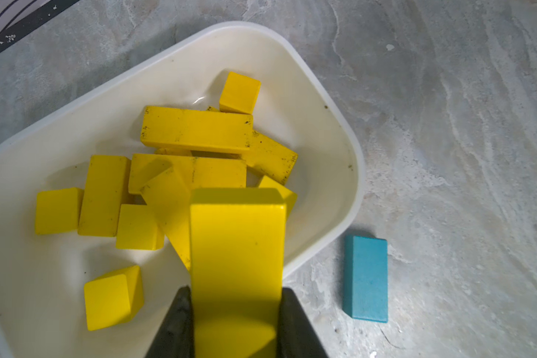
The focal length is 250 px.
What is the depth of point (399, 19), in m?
0.27
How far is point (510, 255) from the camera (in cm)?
22.3
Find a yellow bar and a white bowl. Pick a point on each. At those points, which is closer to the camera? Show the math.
Yellow bar: pixel (236, 235), depth ~ 7.4 cm
White bowl: pixel (265, 30), depth ~ 18.5 cm
Comparison: 7.4 < 18.5
Answer: yellow bar
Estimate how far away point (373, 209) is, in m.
0.23
